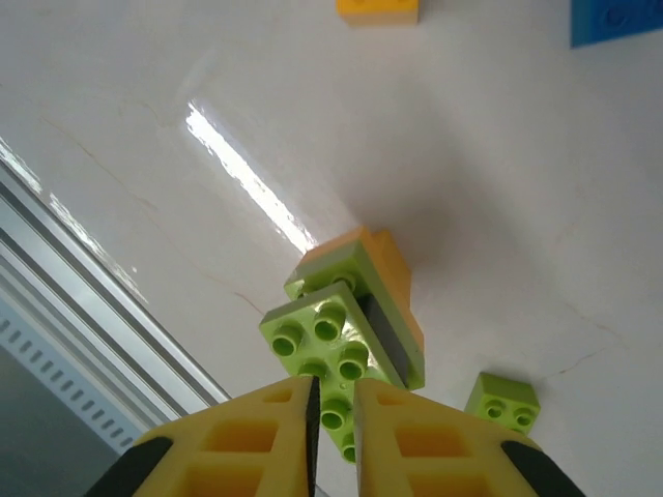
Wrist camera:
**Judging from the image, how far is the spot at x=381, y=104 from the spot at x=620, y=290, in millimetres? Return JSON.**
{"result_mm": 158}

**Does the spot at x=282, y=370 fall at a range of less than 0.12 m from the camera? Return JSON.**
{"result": false}

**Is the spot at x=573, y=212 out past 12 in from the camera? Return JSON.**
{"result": false}

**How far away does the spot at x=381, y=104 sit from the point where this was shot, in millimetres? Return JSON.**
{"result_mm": 202}

